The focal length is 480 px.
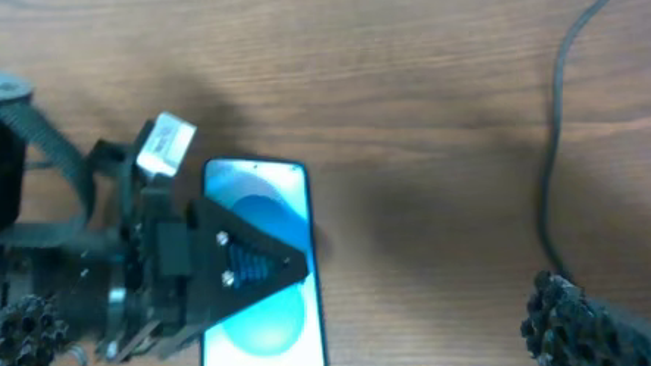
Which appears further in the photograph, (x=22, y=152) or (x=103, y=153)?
(x=103, y=153)

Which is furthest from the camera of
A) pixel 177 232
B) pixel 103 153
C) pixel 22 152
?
pixel 103 153

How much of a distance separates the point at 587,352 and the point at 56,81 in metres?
0.47

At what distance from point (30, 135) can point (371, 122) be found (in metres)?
0.24

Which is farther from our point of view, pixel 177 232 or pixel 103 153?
pixel 103 153

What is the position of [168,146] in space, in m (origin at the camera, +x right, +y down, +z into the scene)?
(-0.091, -0.021, 0.267)

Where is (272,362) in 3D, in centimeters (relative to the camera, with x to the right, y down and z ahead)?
(-3.1, 10.4, 28.2)

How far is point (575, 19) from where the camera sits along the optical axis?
0.38m

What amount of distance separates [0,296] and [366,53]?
1.008 ft

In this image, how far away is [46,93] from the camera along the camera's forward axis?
0.42 m

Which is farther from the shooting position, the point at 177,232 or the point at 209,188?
the point at 209,188

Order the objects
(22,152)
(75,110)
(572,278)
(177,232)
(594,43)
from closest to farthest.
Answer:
(22,152), (177,232), (572,278), (594,43), (75,110)

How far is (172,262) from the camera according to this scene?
211 millimetres

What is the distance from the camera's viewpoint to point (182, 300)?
21.3 centimetres

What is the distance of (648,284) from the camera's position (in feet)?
0.99

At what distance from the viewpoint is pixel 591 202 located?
1.063ft

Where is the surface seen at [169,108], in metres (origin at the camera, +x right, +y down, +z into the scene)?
(-0.133, -0.064, 0.393)

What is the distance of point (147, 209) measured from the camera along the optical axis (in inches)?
8.72

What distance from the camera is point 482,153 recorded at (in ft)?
1.13

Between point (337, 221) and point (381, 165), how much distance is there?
0.05 meters

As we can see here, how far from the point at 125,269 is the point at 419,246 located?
18.8cm

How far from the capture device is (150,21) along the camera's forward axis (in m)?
0.44

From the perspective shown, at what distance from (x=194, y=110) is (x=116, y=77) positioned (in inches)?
3.65
